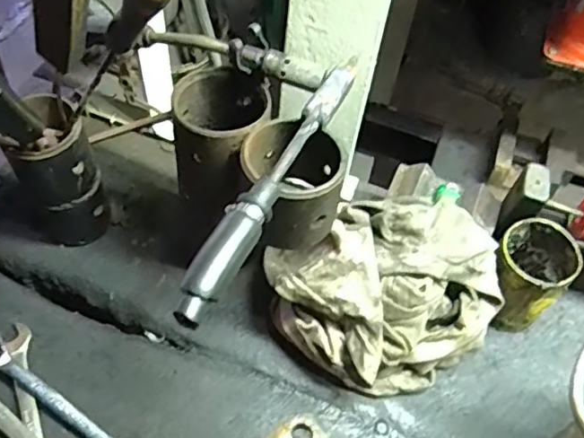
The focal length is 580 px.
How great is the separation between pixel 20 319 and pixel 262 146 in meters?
0.34

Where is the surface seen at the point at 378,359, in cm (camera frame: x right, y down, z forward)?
(7.9, 13.0, 55.4)

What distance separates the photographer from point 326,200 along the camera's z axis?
0.48 meters

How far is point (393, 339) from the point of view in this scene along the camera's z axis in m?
0.55

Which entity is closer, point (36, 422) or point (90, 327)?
point (36, 422)

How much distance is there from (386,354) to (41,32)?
1.305 ft

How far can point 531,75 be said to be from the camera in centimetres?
231.4

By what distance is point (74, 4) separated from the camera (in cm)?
31.4

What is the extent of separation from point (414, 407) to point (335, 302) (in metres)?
0.15

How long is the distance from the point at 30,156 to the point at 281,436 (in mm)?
345

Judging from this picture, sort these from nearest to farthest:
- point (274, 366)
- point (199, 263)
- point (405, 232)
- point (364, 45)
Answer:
point (199, 263), point (405, 232), point (274, 366), point (364, 45)

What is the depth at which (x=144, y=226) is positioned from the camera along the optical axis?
70.7 centimetres

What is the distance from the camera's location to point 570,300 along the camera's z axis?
69.4 cm

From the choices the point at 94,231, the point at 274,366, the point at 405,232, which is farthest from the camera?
the point at 94,231

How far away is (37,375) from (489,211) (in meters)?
0.51

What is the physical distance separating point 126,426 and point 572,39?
2.326 feet

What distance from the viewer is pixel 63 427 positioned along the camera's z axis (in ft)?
1.87

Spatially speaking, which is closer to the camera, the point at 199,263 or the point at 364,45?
the point at 199,263

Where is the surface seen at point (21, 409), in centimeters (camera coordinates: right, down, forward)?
(-26.7, 18.7, 57.3)

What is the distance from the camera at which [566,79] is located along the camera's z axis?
2344 mm

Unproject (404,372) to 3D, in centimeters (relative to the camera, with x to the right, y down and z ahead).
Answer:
(11.2, 15.3, 60.3)

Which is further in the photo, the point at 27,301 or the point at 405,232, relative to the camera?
the point at 27,301

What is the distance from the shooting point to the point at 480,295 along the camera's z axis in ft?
1.90
